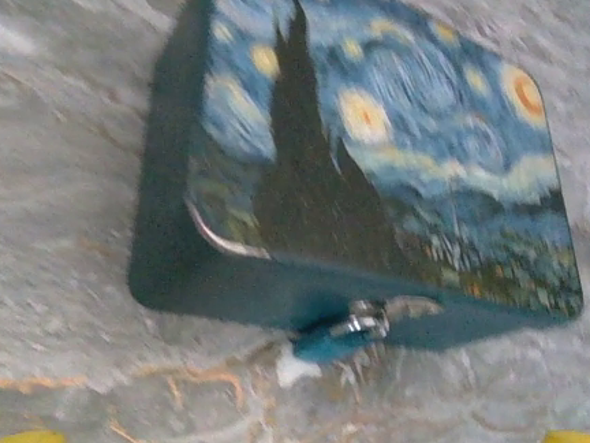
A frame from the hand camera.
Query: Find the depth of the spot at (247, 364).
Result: Approximately 21.3 cm.
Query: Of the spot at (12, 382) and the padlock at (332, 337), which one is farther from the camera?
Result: The padlock at (332, 337).
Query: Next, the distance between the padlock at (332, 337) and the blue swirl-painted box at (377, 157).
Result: Approximately 7.1 cm.
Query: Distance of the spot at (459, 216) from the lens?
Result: Approximately 19.8 cm.
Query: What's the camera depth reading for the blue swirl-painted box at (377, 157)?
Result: Approximately 18.6 cm.
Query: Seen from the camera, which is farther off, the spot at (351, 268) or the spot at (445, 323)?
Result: The spot at (445, 323).
